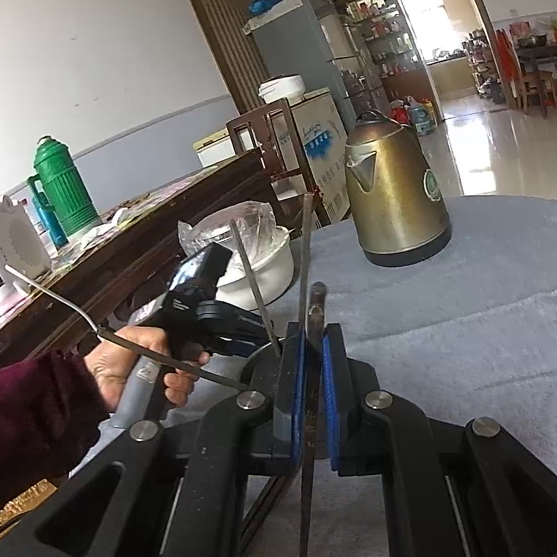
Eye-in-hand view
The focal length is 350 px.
The grey cloth located at (530, 325) is the target; the vertical direction the plastic bag located at (254, 218) needs to travel in the image is down.
Toward the brass kettle, the grey cloth located at (530, 325) must move in the image in this vertical direction: up.
The horizontal direction the grey cloth located at (530, 325) must move in the image to reach the plastic bag located at (254, 218) is left.
In terms of distance from the viewer, the grey cloth located at (530, 325) is, compared with the plastic bag located at (254, 218), closer.
